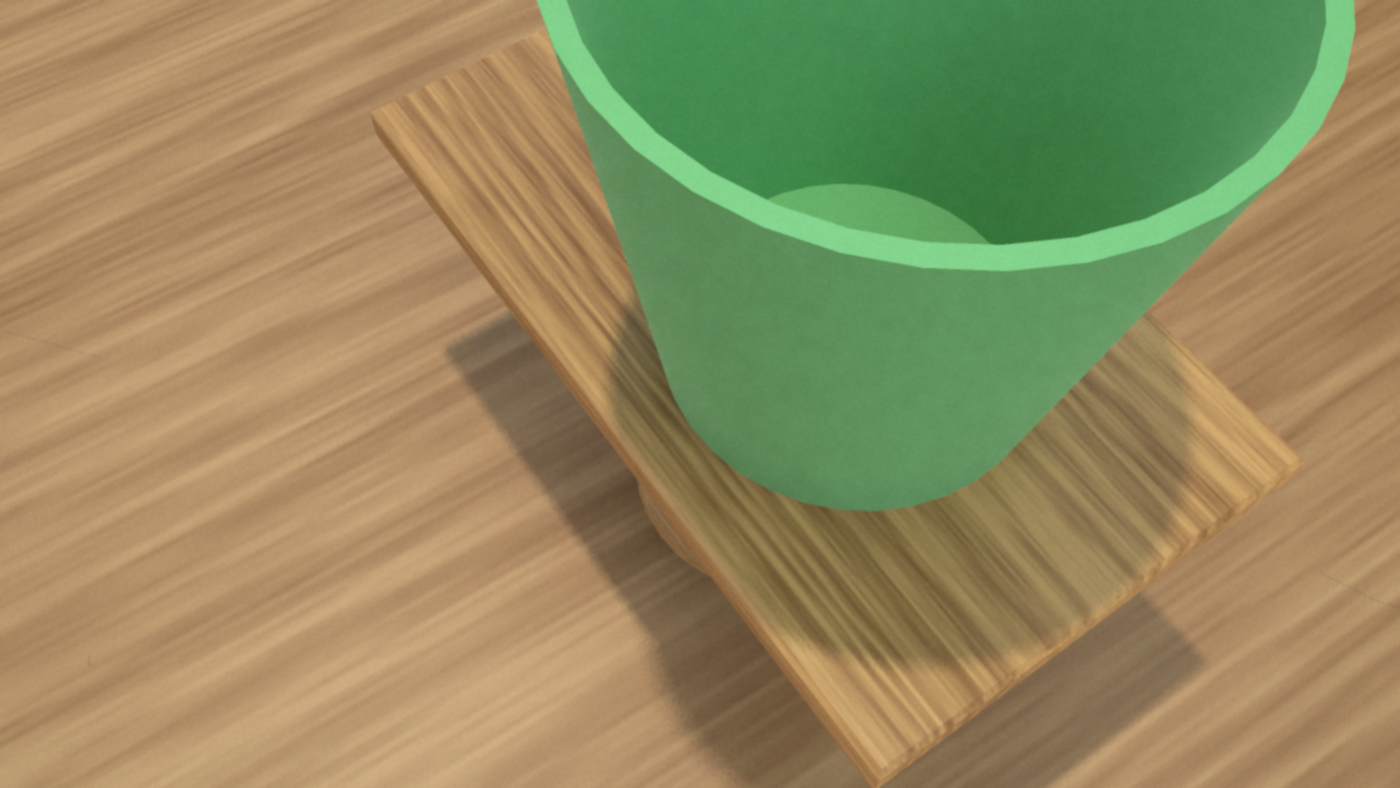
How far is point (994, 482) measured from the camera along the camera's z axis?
204mm

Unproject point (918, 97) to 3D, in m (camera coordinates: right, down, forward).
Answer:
(0.035, -0.047, 0.212)

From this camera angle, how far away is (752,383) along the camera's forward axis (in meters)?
0.166

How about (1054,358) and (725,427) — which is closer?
(1054,358)

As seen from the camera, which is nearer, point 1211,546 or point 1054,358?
point 1054,358

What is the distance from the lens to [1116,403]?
0.212 metres

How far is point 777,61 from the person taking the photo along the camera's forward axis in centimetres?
20.5

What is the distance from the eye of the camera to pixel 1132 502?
20.3cm

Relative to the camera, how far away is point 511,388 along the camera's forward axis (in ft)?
0.967

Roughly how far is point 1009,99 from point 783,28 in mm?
36

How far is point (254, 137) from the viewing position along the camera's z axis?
12.97 inches

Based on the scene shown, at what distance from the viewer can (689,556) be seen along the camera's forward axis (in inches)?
10.60

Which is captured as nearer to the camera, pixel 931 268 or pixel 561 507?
pixel 931 268

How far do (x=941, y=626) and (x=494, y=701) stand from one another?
104 millimetres

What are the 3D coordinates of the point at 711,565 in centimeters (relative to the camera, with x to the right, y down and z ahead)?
(0.2, 2.6, 20.0)

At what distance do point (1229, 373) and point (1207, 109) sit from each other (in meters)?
0.148

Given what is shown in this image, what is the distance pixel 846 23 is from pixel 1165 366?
75 mm
